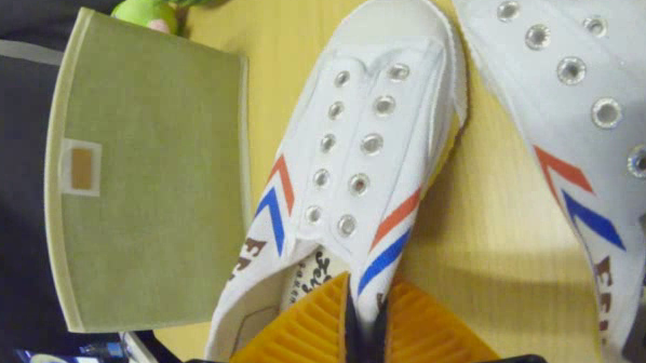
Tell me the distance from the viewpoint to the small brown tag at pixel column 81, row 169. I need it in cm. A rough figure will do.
19 centimeters
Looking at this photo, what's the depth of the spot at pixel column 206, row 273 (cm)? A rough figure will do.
25 centimeters
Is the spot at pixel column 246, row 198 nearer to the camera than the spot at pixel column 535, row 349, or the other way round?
The spot at pixel column 535, row 349
